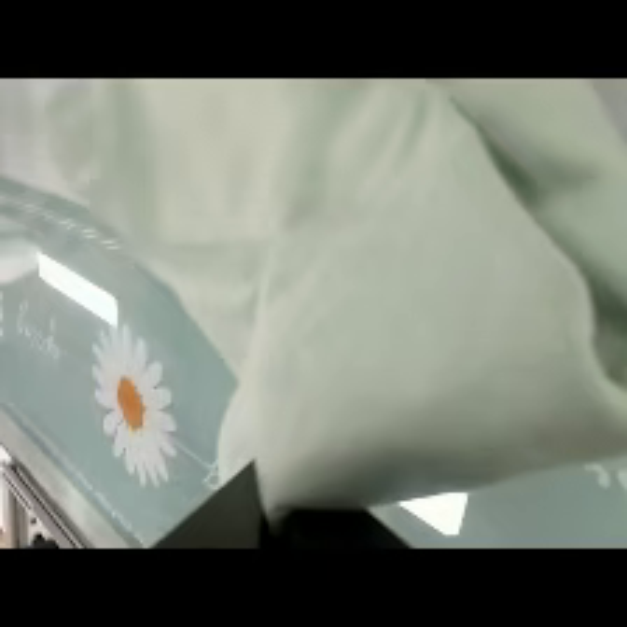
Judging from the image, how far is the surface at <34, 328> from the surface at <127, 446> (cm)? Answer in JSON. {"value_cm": 18}
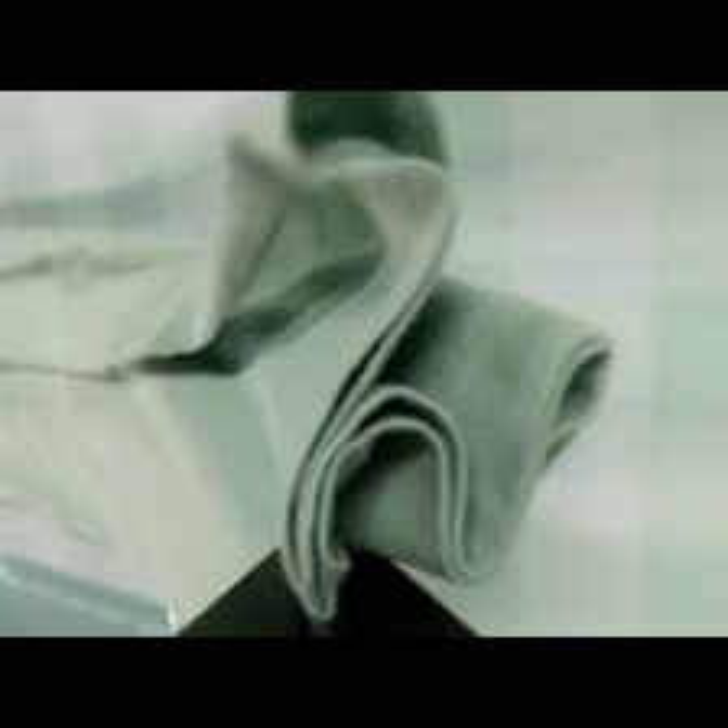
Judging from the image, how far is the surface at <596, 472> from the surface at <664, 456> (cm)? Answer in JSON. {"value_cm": 2}
